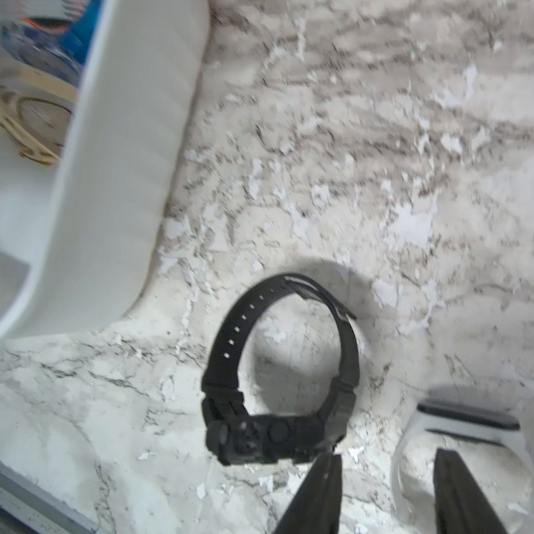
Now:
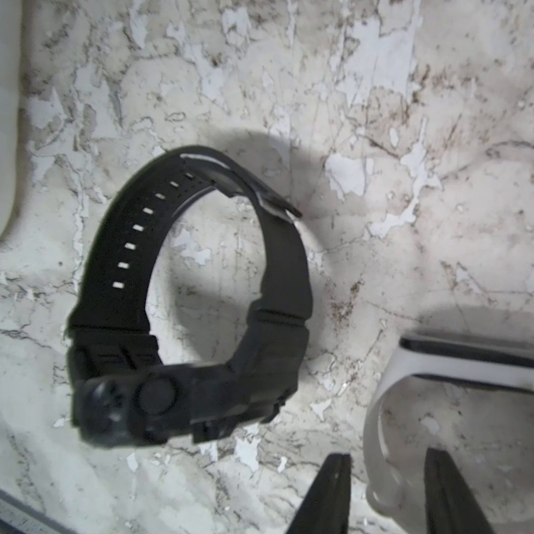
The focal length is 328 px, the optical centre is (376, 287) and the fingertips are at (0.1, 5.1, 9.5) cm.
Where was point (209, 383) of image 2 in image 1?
[306, 425]
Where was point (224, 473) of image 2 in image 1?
[277, 502]
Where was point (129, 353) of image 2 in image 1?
[232, 404]
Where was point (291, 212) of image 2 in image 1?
[349, 315]
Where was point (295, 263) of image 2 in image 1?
[352, 350]
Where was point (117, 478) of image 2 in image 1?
[186, 504]
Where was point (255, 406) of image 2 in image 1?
[325, 444]
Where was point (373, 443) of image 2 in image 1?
[393, 481]
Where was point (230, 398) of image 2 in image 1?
[317, 436]
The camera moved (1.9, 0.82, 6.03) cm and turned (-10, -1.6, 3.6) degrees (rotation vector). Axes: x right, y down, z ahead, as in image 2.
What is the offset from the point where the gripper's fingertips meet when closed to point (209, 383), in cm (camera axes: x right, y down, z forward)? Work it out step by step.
In image 1: (306, 425)
Lens distortion: small
With the camera's turn undone = (306, 425) rotated by (10, 1.6, -3.6) degrees = (326, 365)
Shift in x = 326 − 209 = 117 px
Pixels from centre = 326 − 376 = -50 px
Depth = (focal length × move right − pixels from centre × move ahead) / shift = (328 × 1.9 − (-50) × 6.03) / 117 = (623.2 − (-301.5)) / 117 = 924.7 / 117 = 7.9 cm
Right of the camera = (x − centre x) × depth / focal length = (209 − 376) × 7.9 / 328 = -4.0 cm
Down from the camera = (y − centre y) × depth / focal length = (383 − 287) × 7.9 / 328 = 2.3 cm
From the fingertips = (right, down, depth) − fingertips = (-4.0, 2.3, 7.9) − (0.1, 5.1, 9.5) = (-4.1, -2.8, -1.6) cm
Between the fingers? no
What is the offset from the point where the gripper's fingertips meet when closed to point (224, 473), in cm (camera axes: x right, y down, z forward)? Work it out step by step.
In image 1: (277, 502)
Lens distortion: small
With the camera's turn undone = (277, 502) rotated by (10, 1.6, -3.6) degrees = (306, 432)
Shift in x = 306 − 224 = 82 px
Pixels from centre = 306 − 376 = -70 px
Depth = (focal length × move right − pixels from centre × move ahead) / shift = (328 × 1.9 − (-70) × 6.03) / 82 = (623.2 − (-422.1)) / 82 = 1045.3 / 82 = 12.7 cm
Right of the camera ≈ -5.9 cm
Down from the camera ≈ 6.7 cm
From the fingertips = (right, down, depth) − fingertips = (-5.9, 6.7, 12.7) − (0.1, 5.1, 9.5) = (-6.0, 1.6, 3.2) cm
Between the fingers? no
